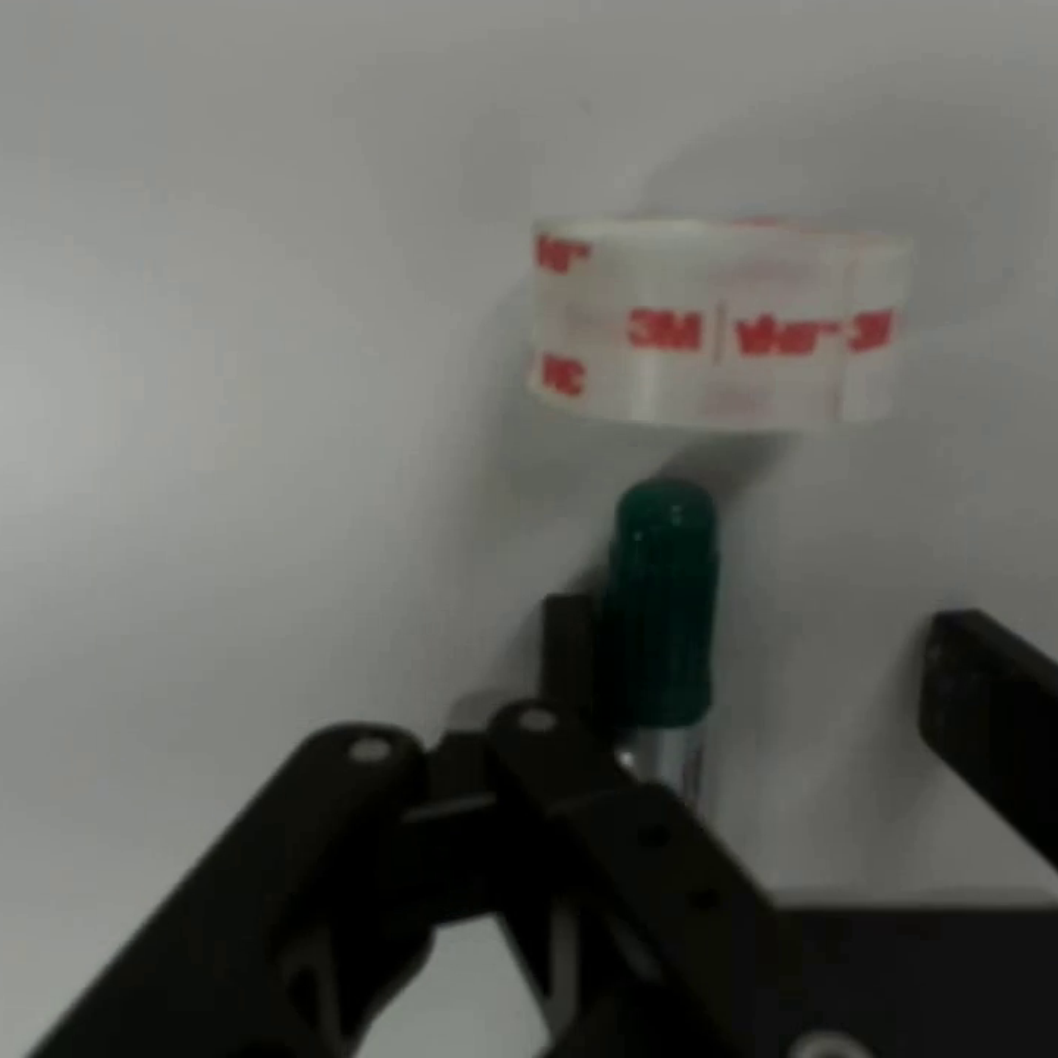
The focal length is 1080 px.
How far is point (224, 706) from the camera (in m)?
0.19
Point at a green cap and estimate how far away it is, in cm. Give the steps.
Location: (661, 567)
Edge pixels: (651, 726), (666, 479)
Size in the image = √((666 - 651)² + (726 - 479)²) = 247 px
Physical size ≈ 3.6 cm
Distance = focal length · physical size / size in the image = 1080 · 3.6 / 247 = 15.7 cm
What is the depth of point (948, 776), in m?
0.18
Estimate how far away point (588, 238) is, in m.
0.12
